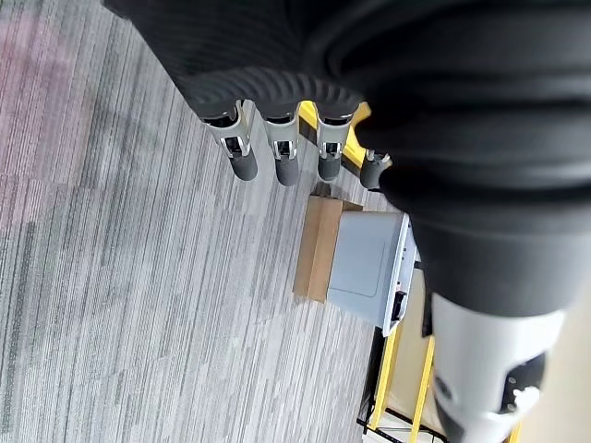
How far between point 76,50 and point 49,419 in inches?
22.65

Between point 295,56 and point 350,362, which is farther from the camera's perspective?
point 350,362

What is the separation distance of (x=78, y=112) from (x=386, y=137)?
51.3 centimetres

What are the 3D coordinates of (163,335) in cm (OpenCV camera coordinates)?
(-30.0, 21.2, 63.1)

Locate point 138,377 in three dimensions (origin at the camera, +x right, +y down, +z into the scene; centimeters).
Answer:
(-33.7, 28.8, 60.1)

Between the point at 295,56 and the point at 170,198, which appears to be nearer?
the point at 295,56

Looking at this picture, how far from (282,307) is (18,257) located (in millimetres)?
716

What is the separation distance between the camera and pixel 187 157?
576 millimetres

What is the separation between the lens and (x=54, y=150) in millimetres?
403

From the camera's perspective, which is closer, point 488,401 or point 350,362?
point 488,401

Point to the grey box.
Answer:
(364, 266)

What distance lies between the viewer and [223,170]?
25.95 inches

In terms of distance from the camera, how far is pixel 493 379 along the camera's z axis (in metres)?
0.066

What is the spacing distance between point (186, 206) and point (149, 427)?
1.664ft

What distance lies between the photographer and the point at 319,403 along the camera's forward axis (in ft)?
5.078

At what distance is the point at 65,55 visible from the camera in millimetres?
385

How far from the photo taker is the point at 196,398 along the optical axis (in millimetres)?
757

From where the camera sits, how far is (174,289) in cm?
62.4
